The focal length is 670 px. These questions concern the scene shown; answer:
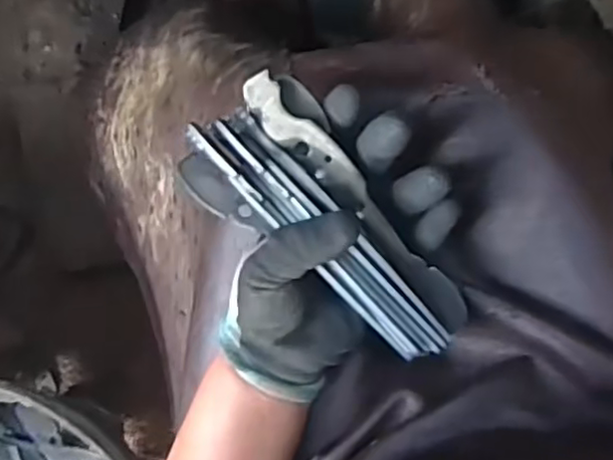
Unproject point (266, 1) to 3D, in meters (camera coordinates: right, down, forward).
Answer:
(-0.051, -0.291, 0.850)

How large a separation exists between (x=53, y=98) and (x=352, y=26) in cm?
38.7

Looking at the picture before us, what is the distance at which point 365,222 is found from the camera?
0.369 m

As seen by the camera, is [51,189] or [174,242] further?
[51,189]

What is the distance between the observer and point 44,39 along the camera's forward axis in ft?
2.913

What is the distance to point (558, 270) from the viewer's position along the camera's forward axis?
39.9 centimetres

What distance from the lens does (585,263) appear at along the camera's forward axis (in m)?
0.396

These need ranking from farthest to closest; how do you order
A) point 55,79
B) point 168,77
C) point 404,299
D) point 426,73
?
point 55,79
point 168,77
point 426,73
point 404,299

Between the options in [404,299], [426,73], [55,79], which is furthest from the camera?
[55,79]

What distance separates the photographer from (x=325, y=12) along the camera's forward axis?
33.36 inches

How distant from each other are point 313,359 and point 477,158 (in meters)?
0.155

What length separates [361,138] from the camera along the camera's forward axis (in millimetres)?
359

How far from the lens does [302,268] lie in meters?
0.346

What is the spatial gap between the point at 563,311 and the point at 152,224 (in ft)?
1.145

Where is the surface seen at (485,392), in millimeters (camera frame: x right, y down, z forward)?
(105, 96, 391)

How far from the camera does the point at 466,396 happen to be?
15.44 inches

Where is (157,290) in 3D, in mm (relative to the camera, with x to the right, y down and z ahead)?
(-136, 55, 610)

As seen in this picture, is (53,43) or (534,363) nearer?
(534,363)

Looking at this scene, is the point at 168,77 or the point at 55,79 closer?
the point at 168,77

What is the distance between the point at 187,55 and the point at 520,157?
0.279 m

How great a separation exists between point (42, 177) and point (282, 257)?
62.1 centimetres

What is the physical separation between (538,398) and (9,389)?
0.425 metres

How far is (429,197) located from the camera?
0.346m
